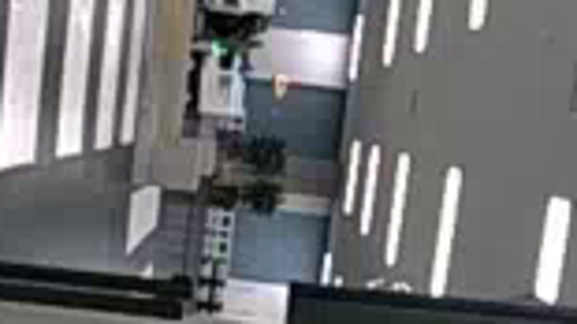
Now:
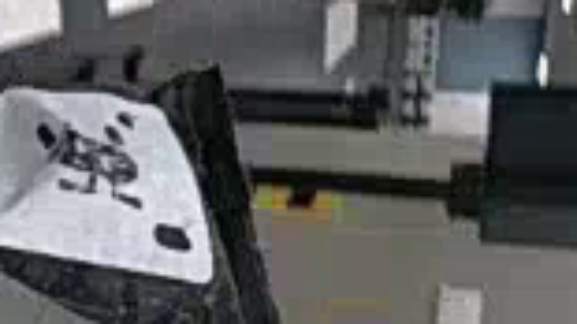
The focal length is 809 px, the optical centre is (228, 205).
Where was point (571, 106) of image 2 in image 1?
[355, 308]
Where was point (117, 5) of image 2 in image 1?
out of view
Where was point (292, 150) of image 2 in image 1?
out of view
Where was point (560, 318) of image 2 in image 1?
out of view
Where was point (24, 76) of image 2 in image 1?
out of view
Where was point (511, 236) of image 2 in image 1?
out of view
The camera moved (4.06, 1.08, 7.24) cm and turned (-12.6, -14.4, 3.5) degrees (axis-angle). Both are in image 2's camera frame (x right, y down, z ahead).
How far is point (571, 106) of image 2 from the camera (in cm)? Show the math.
Match in image 1: (355, 308)
Lens distortion: small
Without the rotation = (355, 308) rotated by (12.6, 14.4, -3.5) degrees = (578, 114)
Shift in y = 114 - 106 = 8 px, too small to triangulate
Depth by eye: about 153.8 cm
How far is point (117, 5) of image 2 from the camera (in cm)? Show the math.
Match in image 1: out of view, so can't triangulate
Depth by eye: about 263.5 cm
